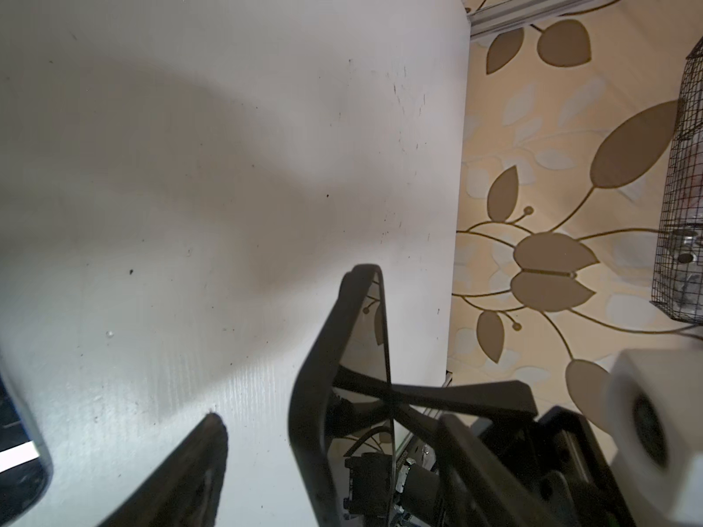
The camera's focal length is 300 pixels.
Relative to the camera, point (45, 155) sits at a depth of 11 centimetres.
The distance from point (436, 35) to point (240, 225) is 44 centimetres.
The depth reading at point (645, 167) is 54 centimetres.
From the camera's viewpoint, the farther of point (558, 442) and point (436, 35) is point (436, 35).
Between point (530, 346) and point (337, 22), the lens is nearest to point (337, 22).
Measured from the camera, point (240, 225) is 19 centimetres away.
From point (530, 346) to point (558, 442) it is 58 centimetres.
